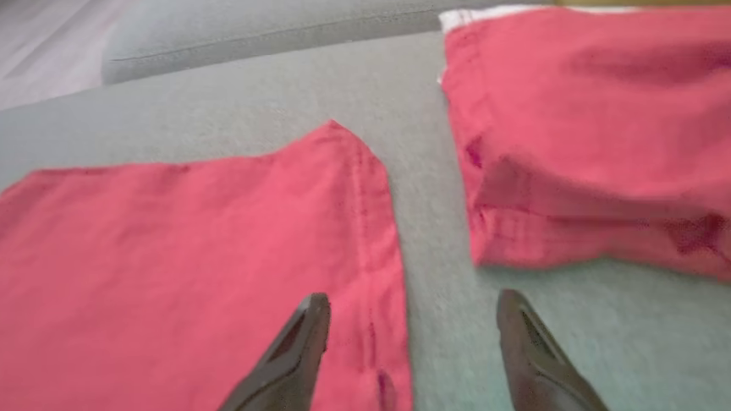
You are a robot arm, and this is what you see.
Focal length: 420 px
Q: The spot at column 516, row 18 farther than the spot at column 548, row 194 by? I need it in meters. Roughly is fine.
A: 0.08 meters
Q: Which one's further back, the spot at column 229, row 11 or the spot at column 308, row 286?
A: the spot at column 229, row 11
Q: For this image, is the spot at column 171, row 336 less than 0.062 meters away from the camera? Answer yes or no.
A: no
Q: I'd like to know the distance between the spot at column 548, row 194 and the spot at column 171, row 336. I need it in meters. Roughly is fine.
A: 0.14 meters
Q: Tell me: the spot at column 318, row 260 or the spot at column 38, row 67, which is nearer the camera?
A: the spot at column 318, row 260
